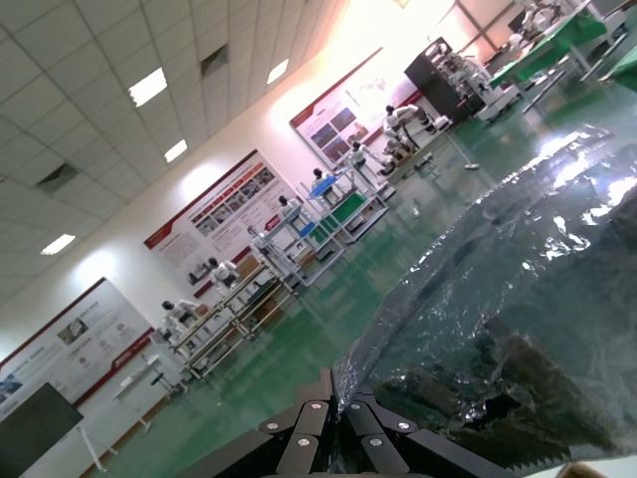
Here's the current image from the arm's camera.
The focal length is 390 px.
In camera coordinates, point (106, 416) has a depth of 697 centimeters.
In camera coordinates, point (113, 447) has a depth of 693 centimeters.
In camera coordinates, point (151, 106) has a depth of 563 centimeters.
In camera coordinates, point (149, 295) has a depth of 737 centimeters.
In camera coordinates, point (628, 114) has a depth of 338 centimeters.
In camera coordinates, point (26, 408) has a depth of 645 centimeters.
